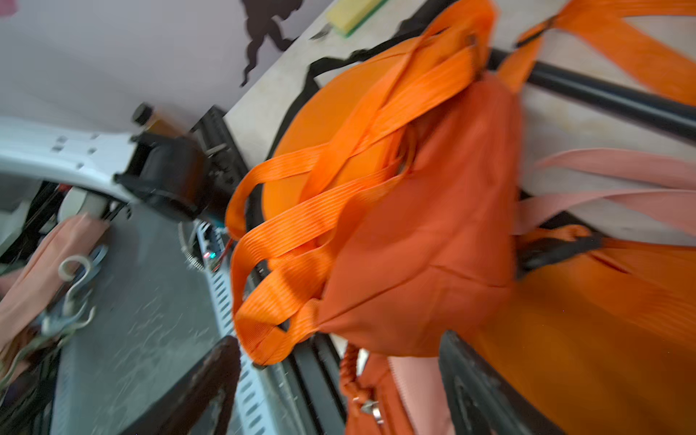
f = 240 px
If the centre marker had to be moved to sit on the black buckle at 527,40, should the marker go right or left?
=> right
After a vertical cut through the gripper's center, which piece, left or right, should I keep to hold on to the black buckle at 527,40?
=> right
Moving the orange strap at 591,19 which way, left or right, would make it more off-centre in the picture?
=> right
